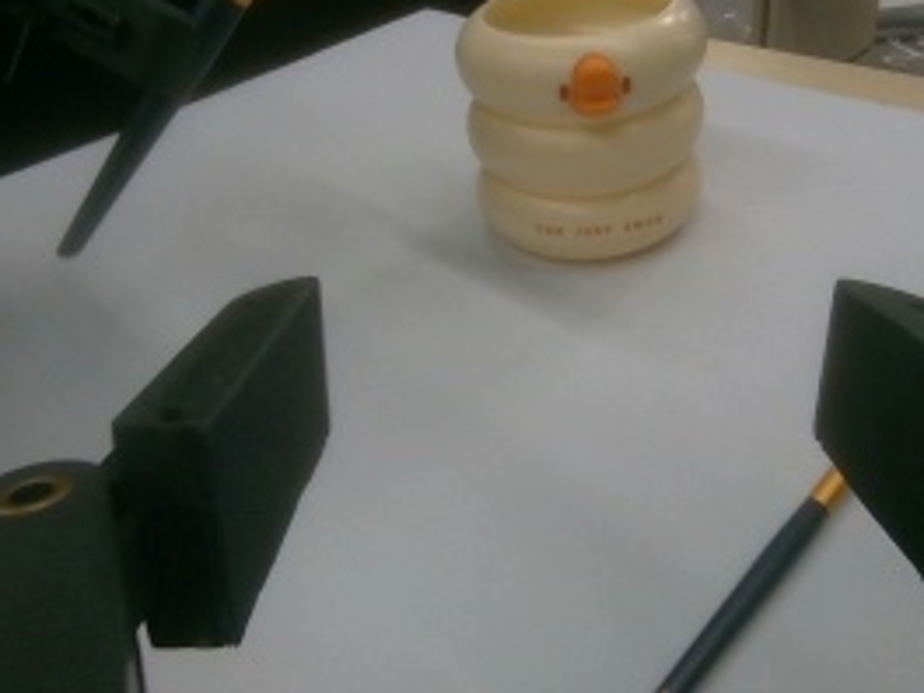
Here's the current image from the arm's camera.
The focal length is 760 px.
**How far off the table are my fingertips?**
12.4 cm.

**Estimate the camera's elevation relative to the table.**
19.6 cm.

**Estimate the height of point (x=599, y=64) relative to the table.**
9.2 cm.

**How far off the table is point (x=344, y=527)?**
0.0 cm.

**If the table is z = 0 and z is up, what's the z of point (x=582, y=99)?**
8.0 cm.

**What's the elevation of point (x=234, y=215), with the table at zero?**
0.0 cm.

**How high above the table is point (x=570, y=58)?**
9.4 cm.

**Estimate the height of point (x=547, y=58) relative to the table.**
9.3 cm.

